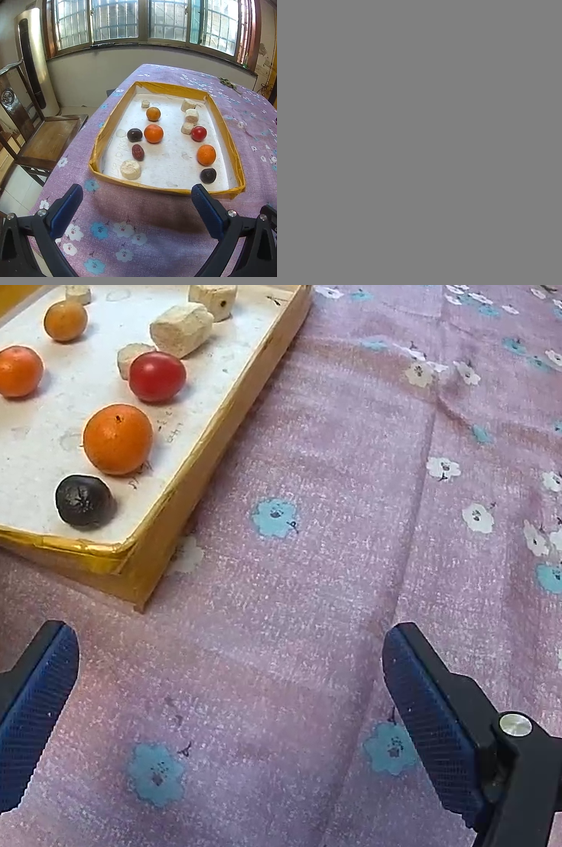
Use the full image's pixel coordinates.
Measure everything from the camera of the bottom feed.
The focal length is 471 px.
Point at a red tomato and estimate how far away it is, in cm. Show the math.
Pixel: (158, 376)
Edge pixels: (129, 387), (184, 367)
Size in pixels = sqrt((184 - 129)^2 + (387 - 367)^2) = 59 px
Physical size: about 3.4 cm
Distance from the camera = focal length * physical size / size in pixels = 471 * 3.4 / 59 = 27.1 cm
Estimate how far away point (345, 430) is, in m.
0.265
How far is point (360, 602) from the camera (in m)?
0.194
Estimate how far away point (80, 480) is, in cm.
20.7
